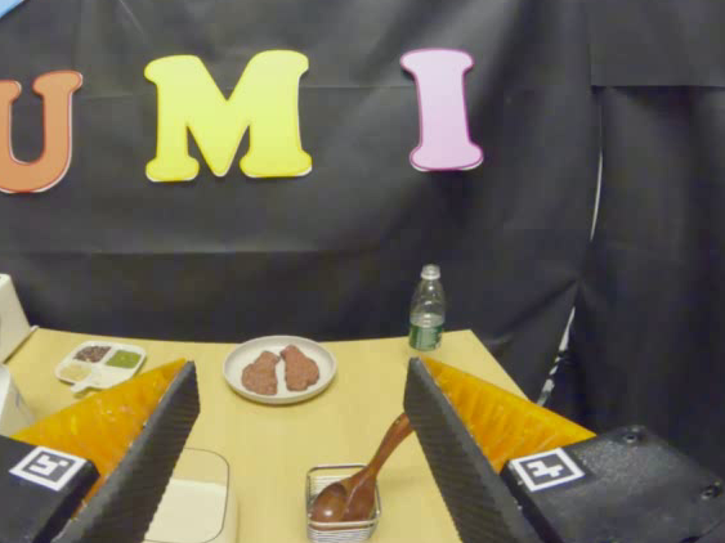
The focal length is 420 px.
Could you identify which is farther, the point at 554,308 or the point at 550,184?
the point at 554,308

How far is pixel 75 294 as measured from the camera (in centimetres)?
79.8

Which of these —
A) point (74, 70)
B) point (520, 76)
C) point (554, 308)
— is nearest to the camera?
point (74, 70)

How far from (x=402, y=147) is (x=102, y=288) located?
77.5cm

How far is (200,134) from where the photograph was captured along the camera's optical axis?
2.583 feet

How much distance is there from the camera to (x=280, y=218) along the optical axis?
34.14 inches

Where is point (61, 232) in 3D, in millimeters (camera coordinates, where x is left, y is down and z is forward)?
(673, -75, 751)

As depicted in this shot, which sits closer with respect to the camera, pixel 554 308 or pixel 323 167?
pixel 323 167

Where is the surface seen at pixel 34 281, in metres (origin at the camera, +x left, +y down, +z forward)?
(0.764, 0.063, 0.757)

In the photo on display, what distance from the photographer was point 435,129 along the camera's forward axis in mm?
869

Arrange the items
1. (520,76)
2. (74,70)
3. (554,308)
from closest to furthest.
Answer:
1. (74,70)
2. (520,76)
3. (554,308)

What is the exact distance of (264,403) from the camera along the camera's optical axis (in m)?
0.65

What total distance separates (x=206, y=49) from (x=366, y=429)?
0.90m

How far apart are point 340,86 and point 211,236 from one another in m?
0.47

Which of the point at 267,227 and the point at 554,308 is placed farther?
the point at 554,308

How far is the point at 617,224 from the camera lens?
36.04 inches

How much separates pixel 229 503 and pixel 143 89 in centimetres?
88.8

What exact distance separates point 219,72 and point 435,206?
59.3 centimetres

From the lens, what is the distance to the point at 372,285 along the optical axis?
3.126 feet

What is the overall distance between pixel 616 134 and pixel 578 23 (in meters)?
0.37

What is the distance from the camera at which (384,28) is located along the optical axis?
79.5cm

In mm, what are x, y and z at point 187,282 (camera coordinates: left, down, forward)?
(381, 37, 856)

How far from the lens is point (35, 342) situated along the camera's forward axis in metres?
0.69
